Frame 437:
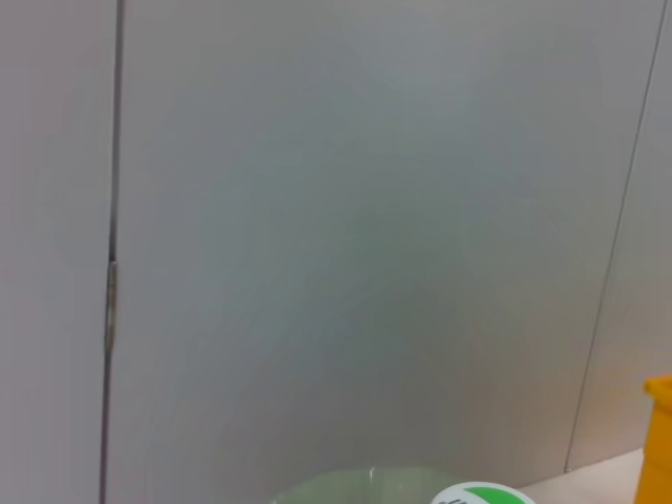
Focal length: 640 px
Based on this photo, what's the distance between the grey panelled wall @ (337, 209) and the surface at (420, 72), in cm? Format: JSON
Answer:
{"answer_cm": 9.4}
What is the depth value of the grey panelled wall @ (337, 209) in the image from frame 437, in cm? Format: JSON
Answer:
{"answer_cm": 37.5}
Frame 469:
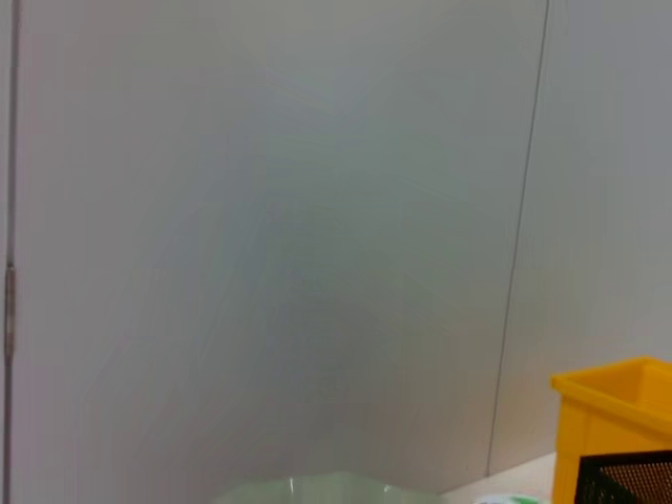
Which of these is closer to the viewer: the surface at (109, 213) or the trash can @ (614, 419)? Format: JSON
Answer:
{"answer": "surface at (109, 213)"}
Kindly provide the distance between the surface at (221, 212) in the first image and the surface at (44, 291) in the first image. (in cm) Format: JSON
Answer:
{"answer_cm": 9.4}
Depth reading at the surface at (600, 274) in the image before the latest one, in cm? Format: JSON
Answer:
{"answer_cm": 52.0}
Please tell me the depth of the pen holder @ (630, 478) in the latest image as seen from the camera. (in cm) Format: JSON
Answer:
{"answer_cm": 40.1}
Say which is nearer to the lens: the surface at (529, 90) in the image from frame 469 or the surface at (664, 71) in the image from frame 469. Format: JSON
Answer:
{"answer": "surface at (529, 90) in the image from frame 469"}
